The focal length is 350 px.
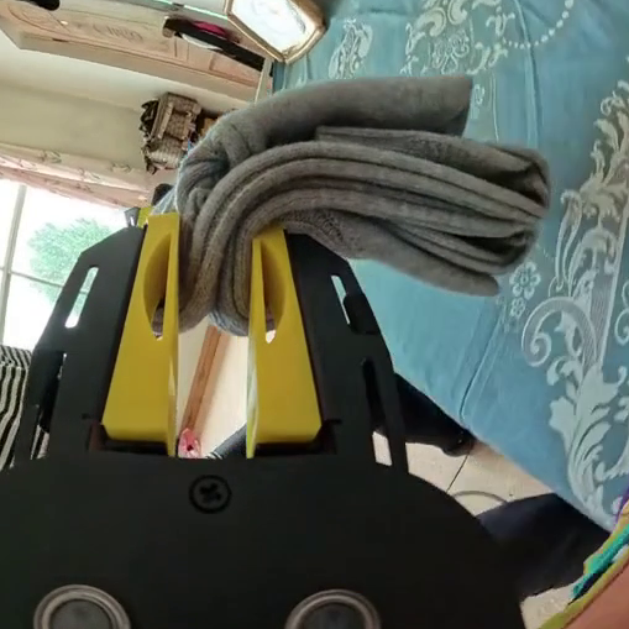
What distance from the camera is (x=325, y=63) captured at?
1.003 meters

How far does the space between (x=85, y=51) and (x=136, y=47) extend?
0.514m

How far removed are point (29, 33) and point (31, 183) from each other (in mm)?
1786

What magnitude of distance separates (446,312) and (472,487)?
2.900ft

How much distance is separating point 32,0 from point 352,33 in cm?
154.3

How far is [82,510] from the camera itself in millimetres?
43

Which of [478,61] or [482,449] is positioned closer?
[478,61]

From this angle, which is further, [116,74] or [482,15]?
[116,74]

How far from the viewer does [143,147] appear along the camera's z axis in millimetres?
2490

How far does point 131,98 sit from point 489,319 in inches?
142.23

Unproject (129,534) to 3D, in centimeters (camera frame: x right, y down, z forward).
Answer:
(-2.5, 3.6, 4.3)

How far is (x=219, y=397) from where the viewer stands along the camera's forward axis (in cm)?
381.2

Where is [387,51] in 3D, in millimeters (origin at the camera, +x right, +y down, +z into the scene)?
(222, -614, 694)

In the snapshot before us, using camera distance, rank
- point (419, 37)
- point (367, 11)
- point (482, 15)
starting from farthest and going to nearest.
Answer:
point (367, 11) > point (419, 37) > point (482, 15)

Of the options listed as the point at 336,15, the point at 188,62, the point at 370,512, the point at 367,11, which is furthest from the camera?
the point at 188,62

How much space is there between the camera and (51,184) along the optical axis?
2793 millimetres

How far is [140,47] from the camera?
5.601ft

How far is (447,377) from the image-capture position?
0.493 metres

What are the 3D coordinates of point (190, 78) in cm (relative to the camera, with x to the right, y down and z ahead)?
(-88.7, -182.2, 213.6)

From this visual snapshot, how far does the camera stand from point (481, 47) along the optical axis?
0.451 metres

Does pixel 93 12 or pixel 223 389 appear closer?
pixel 93 12

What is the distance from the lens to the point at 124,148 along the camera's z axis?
9.861ft

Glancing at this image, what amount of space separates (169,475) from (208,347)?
14.528 ft
